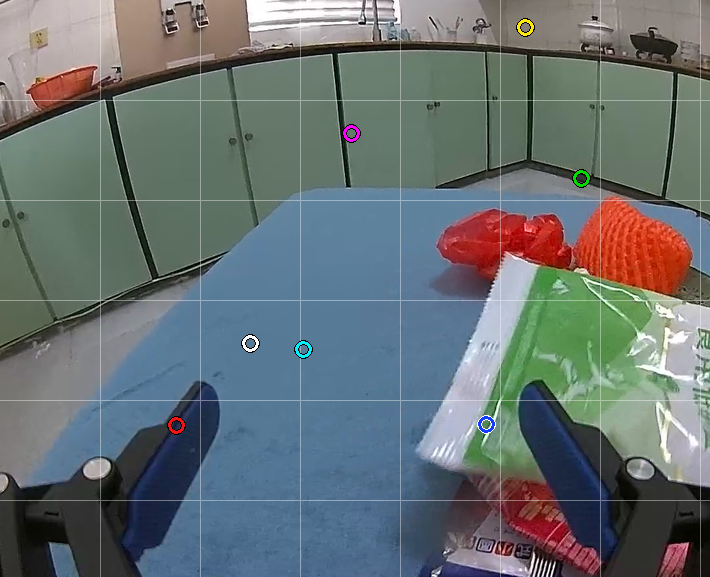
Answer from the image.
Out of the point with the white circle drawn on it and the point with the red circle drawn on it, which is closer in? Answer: point with the red circle drawn on it
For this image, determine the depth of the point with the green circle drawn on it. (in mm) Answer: 2083
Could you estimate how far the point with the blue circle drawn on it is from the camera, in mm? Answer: 133
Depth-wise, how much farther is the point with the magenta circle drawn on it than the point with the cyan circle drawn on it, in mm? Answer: 1347
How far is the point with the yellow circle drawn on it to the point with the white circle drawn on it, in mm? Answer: 3231
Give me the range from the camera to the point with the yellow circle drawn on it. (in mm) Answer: 2395
